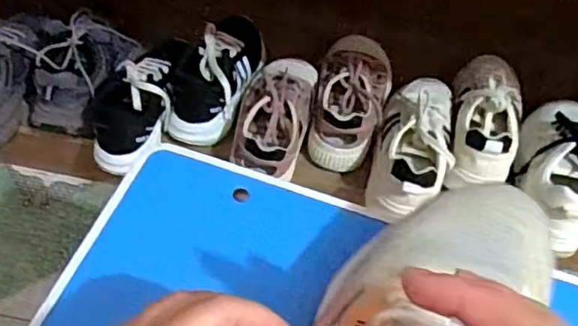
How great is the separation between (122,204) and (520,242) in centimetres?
23.6

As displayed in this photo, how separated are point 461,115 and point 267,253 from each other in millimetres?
522

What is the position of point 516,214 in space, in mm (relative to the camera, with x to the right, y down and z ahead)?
(117, 27, 312)

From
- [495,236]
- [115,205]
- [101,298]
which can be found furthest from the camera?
[115,205]

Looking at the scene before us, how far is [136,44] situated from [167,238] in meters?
0.57

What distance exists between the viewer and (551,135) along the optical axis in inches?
31.54

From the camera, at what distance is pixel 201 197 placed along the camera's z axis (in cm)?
38.6

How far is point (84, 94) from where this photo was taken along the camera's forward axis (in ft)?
2.56

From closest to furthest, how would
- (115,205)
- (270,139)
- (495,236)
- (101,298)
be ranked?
(495,236), (101,298), (115,205), (270,139)

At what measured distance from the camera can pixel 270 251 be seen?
371 millimetres

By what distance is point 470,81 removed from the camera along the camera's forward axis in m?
0.87

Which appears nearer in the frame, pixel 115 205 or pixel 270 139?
pixel 115 205

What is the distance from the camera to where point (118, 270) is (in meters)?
0.35

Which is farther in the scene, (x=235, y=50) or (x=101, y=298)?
(x=235, y=50)

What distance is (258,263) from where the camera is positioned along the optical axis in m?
0.37

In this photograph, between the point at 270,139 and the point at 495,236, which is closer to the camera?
the point at 495,236

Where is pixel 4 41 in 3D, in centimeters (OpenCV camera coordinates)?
(-38.8, -16.6, 79.6)

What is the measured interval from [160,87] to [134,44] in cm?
12.1

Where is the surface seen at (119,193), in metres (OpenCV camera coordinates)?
(-0.112, 0.021, 0.385)

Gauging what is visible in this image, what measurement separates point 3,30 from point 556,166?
0.78 meters

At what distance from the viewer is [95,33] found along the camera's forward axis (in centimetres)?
82.1

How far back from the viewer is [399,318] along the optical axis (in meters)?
0.26
